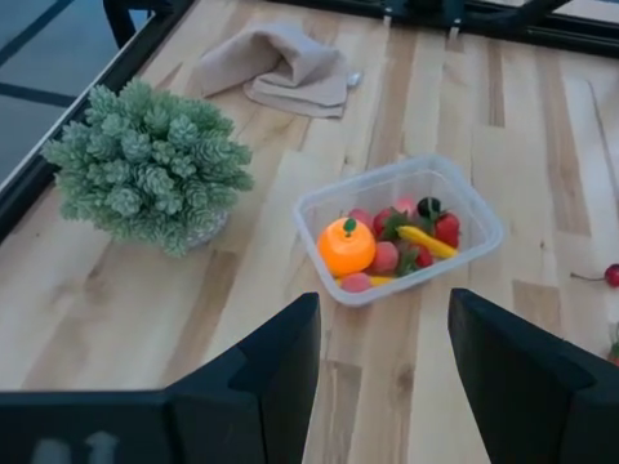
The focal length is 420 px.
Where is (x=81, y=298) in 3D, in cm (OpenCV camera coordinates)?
(-20.3, 6.0, 39.0)

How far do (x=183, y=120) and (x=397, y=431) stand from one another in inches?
11.47

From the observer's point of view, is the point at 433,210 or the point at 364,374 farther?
the point at 433,210

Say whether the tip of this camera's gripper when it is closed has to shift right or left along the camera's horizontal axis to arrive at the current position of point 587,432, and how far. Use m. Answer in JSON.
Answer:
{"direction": "right", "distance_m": 0.017}

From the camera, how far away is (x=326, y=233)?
1.225ft

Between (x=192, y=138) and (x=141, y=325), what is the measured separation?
0.559 ft

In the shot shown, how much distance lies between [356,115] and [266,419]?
0.510 metres

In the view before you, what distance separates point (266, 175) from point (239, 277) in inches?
5.14

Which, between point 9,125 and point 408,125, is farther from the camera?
point 9,125

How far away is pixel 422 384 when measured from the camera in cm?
34.2

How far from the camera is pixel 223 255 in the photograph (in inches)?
16.36

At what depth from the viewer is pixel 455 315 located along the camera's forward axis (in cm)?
9.8

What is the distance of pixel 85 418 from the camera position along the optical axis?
0.121 feet

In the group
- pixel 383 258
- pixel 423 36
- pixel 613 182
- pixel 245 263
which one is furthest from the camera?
pixel 423 36

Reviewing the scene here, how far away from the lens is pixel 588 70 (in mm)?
603

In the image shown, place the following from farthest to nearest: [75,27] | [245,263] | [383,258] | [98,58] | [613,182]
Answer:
[75,27] > [98,58] > [613,182] > [245,263] > [383,258]

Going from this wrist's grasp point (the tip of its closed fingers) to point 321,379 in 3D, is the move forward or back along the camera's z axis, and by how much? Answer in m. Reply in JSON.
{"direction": "forward", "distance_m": 0.238}

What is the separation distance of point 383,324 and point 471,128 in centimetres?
30.0

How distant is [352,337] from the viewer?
36.6 cm

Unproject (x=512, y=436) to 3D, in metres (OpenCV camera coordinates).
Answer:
(0.036, 0.036, 0.071)

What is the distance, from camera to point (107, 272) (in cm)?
40.5

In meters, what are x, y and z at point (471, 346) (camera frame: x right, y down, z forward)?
(0.035, 0.025, 0.088)

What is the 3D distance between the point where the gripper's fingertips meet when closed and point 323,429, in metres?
0.254

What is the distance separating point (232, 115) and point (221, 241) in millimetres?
191

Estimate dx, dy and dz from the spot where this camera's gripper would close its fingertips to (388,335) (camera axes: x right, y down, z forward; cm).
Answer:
(5.2, 7.2, 25.8)

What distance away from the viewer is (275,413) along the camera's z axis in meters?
0.065
